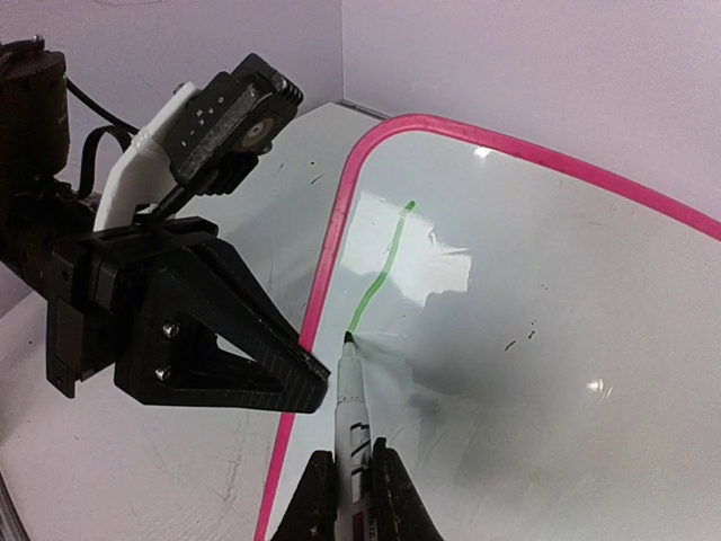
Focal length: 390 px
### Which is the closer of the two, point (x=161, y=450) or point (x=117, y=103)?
point (x=161, y=450)

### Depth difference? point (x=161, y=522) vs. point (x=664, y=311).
0.14m

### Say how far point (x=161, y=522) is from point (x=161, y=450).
0.06m

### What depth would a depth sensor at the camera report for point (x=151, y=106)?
0.44m

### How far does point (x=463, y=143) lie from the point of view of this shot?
0.11m

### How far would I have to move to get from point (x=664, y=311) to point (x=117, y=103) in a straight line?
0.55m

